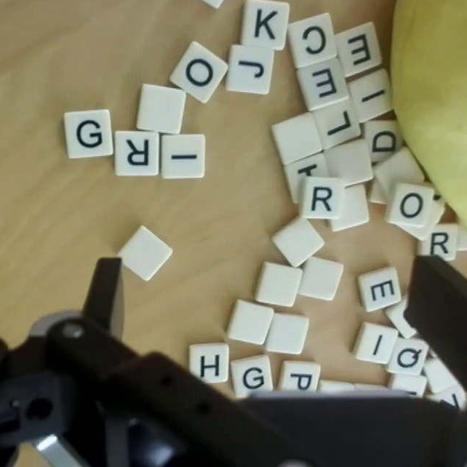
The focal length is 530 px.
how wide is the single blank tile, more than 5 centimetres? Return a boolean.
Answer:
false
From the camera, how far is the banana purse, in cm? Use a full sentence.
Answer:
The estimated depth of the banana purse from the camera is 21.2 centimetres.
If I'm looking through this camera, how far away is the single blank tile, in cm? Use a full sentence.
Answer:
Along the camera's viewing axis, the single blank tile is 24.2 centimetres out.
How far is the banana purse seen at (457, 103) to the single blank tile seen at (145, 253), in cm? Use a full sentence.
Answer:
Going straight from the banana purse to the single blank tile covers 14.3 centimetres.
